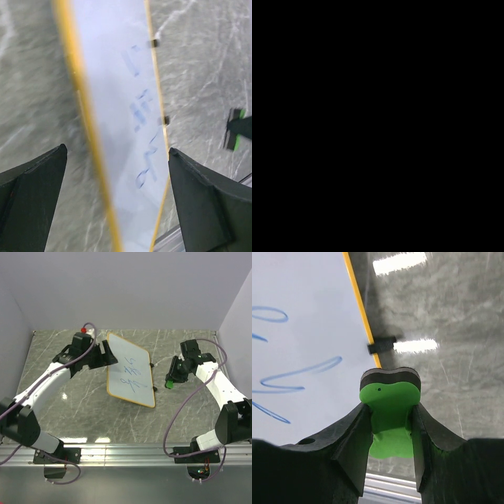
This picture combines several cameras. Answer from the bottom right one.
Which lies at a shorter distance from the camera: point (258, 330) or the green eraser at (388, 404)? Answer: green eraser at (388, 404)
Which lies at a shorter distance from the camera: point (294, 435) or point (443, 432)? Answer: point (443, 432)
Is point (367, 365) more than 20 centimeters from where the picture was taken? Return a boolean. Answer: true
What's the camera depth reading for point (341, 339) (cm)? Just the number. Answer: 23.8
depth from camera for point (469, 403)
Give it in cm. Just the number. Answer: 25.8
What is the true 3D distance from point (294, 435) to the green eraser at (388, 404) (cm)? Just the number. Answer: 18.6
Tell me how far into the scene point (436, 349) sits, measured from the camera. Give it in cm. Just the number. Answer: 24.3
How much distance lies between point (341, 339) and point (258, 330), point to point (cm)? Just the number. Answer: 8.2
